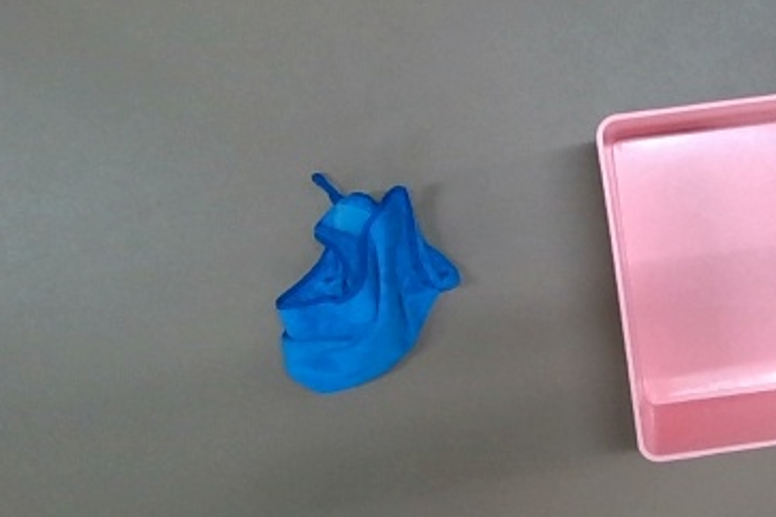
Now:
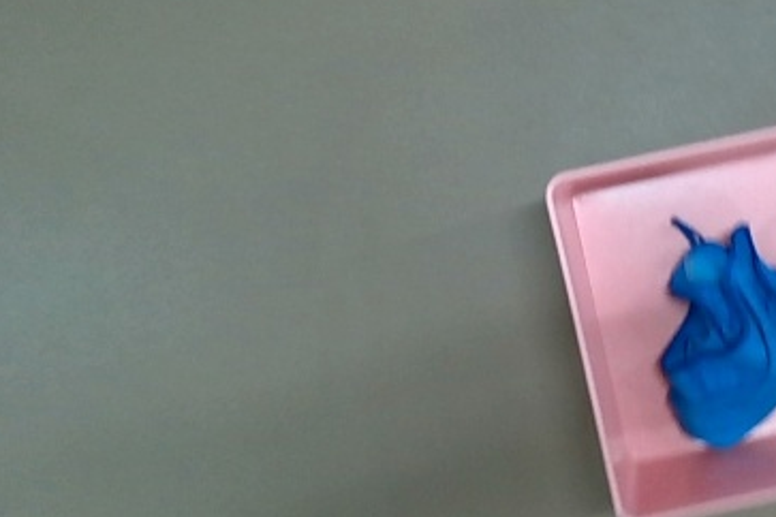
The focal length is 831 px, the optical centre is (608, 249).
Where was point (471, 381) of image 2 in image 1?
[504, 314]
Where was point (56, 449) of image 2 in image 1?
[96, 351]
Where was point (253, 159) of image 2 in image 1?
[308, 83]
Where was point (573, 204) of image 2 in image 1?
[616, 149]
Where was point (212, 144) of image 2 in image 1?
[269, 65]
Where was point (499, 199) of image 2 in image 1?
[545, 141]
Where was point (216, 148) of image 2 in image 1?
[273, 69]
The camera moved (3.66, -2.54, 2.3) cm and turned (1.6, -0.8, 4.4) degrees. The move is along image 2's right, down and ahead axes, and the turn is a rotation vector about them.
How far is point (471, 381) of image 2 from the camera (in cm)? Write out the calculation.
Match in image 1: (504, 314)
Lens distortion: small
Corrected for the turn = (504, 314) rotated by (-1.6, 0.8, -4.4) degrees = (522, 345)
Disparity in x = 522 - 471 = 51 px
Pixels from centre = 522 - 608 = -86 px
Depth = (focal length * move right - pixels from centre * move ahead) / disparity = (831 * 3.66 - (-86) * 2.3) / 51 = (3041.46 - (-197.8)) / 51 = 3239.26 / 51 = 63.5 cm
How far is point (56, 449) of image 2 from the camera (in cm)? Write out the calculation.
Match in image 1: (96, 351)
Lens distortion: small
Corrected for the turn = (96, 351) rotated by (-1.6, 0.8, -4.4) degrees = (120, 412)
Disparity in x = 120 - 56 = 64 px
Pixels from centre = 120 - 608 = -488 px
Depth = (focal length * move right - pixels from centre * move ahead) / disparity = (831 * 3.66 - (-488) * 2.3) / 64 = (3041.46 - (-1122.4)) / 64 = 4163.86 / 64 = 65.1 cm
